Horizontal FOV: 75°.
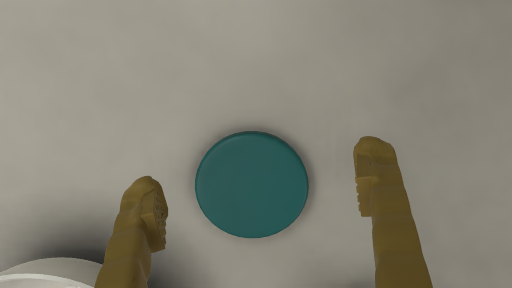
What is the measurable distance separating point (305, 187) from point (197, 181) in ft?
0.226

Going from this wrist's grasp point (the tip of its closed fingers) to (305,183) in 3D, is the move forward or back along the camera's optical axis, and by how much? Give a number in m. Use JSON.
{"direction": "forward", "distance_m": 0.040}

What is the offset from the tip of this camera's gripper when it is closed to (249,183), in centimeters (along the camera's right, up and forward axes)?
(-0.5, -0.7, 4.0)

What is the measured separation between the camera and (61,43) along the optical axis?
0.645 feet

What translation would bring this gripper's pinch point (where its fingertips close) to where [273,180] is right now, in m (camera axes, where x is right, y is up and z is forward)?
(0.010, -0.005, 0.039)

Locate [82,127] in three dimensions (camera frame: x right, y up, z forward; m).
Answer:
(-0.110, 0.010, 0.211)

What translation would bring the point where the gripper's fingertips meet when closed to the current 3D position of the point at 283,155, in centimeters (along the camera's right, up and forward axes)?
(1.6, 1.1, 3.4)

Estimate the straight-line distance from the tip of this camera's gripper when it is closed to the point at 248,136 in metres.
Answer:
0.039

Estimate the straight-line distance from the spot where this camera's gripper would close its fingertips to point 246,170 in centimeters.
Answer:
3.8

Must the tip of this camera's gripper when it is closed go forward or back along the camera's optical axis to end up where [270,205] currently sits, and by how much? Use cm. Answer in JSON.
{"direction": "forward", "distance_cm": 4.4}

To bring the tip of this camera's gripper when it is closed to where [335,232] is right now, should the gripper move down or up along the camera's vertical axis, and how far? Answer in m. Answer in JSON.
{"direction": "down", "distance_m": 0.044}

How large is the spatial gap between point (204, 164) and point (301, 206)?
2.68 inches

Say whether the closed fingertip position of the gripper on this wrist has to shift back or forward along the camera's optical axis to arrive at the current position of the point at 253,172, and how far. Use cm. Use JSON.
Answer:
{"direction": "forward", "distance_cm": 3.8}

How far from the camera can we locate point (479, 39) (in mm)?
193

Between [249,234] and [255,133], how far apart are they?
7.0 cm

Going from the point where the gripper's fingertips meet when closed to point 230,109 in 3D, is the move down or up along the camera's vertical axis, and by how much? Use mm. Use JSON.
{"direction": "up", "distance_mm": 39}

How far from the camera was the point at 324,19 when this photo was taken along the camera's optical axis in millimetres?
191

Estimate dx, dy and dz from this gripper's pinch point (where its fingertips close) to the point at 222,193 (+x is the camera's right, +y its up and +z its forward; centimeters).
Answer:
(-2.3, -1.4, 4.2)

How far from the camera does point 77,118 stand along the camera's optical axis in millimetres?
210

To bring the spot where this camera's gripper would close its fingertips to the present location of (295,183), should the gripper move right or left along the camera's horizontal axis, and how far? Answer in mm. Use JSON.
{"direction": "right", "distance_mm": 24}
